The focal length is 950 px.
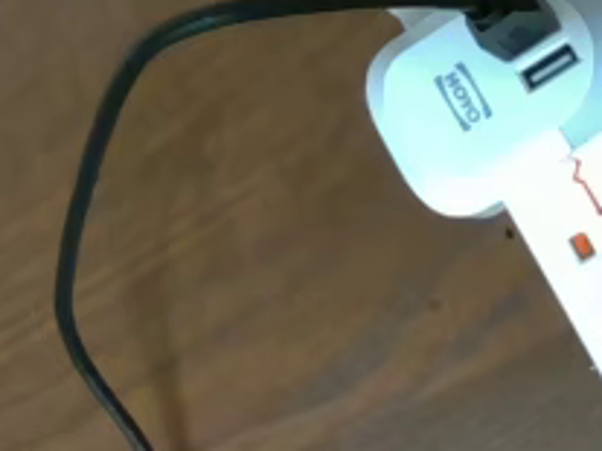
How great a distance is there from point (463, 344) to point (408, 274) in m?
0.03

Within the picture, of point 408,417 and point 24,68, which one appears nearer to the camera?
point 408,417

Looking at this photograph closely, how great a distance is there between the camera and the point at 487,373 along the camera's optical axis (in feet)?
0.92

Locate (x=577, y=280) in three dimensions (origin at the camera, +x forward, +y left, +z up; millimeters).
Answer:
(248, -75, -15)

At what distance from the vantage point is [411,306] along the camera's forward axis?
11.42 inches

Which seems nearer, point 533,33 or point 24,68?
point 533,33

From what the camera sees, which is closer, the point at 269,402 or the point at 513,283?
the point at 513,283

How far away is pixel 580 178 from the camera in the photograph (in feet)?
0.81

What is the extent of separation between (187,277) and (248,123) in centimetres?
5.4

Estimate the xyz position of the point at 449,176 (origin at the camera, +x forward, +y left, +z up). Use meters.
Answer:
(0.230, -0.037, 0.012)

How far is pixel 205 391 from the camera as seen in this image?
1.034 feet

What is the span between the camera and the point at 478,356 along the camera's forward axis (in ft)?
0.92

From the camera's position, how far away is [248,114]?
313 millimetres

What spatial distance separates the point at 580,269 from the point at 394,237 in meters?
0.07

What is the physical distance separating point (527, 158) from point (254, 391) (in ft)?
0.43

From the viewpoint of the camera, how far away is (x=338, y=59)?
0.992 feet

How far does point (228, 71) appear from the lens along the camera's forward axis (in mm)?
317
